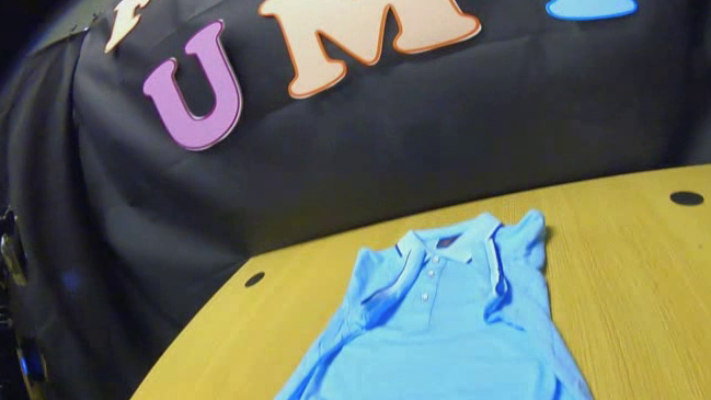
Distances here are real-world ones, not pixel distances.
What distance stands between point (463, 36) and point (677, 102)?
16.27 inches

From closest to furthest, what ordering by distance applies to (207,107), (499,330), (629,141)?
(499,330), (629,141), (207,107)

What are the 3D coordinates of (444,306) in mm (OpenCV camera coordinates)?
(98, 136, 369)

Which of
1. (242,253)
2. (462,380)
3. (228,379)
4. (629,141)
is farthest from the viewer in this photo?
(242,253)

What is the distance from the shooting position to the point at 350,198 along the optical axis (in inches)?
28.21

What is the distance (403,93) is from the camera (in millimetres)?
602

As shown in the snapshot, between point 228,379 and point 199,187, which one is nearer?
point 228,379

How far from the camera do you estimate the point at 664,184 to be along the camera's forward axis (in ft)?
1.368

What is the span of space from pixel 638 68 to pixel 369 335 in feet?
2.137

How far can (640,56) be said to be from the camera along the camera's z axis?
16.60 inches

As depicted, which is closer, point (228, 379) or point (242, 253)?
point (228, 379)

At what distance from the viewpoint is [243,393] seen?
0.377m

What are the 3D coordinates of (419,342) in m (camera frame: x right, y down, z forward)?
(0.061, 0.167, 0.331)

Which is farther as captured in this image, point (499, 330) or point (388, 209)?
point (388, 209)

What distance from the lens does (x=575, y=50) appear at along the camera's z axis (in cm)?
46.8

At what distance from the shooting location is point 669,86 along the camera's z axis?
0.418 m

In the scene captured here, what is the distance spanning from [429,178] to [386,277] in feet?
0.831

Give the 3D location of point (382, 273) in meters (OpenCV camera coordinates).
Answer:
(0.039, 0.123, 0.511)

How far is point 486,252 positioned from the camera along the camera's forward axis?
1.428 ft

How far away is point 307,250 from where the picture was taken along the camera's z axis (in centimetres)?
74.8

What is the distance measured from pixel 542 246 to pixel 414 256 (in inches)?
7.26

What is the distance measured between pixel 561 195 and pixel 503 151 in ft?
0.449

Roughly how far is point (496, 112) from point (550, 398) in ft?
1.691
